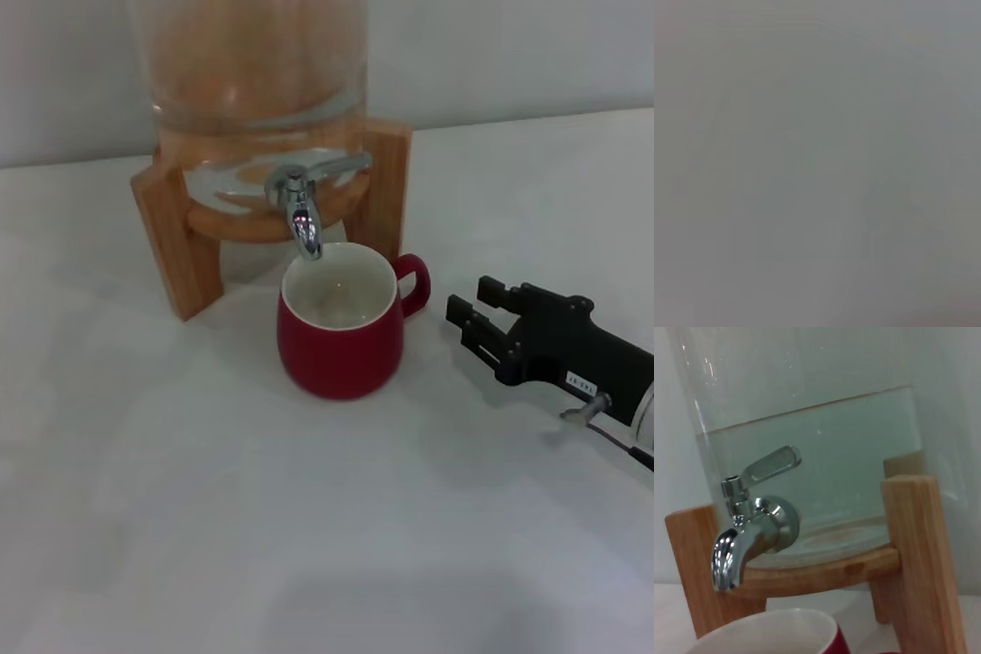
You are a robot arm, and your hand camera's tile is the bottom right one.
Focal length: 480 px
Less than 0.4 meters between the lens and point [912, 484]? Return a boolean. true
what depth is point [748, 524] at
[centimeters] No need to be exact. Roughly 26 centimeters from the viewpoint.
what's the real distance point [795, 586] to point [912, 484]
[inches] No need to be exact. Around 3 inches, point to point.
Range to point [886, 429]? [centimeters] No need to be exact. 30 centimeters from the camera.
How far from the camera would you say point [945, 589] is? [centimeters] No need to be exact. Estimated at 26 centimeters.
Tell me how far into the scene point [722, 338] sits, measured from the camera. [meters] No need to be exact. It's 0.28 meters away.
